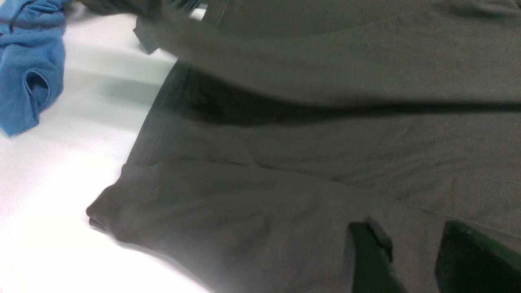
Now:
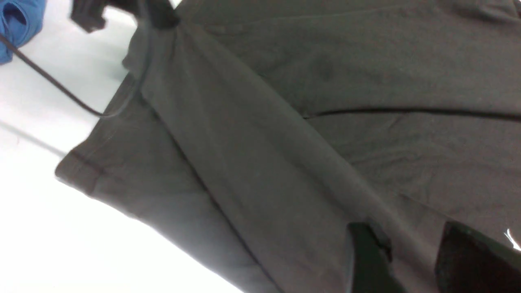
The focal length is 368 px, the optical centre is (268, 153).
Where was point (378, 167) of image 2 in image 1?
[398, 177]
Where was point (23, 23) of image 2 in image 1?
[45, 88]
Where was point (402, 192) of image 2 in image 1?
[425, 200]
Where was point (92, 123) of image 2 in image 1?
[118, 171]
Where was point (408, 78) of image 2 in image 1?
[415, 85]
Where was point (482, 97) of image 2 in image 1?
[493, 94]
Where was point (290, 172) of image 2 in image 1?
[310, 195]
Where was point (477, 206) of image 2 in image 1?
[505, 205]
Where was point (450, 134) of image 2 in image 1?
[466, 135]
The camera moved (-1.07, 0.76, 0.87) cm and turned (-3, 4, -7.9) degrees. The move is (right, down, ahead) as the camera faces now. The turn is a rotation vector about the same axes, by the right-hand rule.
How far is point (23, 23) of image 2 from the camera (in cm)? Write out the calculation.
Match in image 1: (45, 88)
Lens distortion: small
Without the rotation = (45, 88) rotated by (3, -4, 7.9) degrees = (18, 31)
Parallax in y = 31 − 23 = 8 px, too small to triangulate
Depth ≈ 50.2 cm
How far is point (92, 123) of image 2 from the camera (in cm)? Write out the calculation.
Match in image 1: (118, 171)
Lens distortion: small
Without the rotation = (118, 171) rotated by (3, -4, 7.9) degrees = (87, 129)
Parallax in y = 129 − 123 = 6 px, too small to triangulate
Depth ≈ 44.6 cm
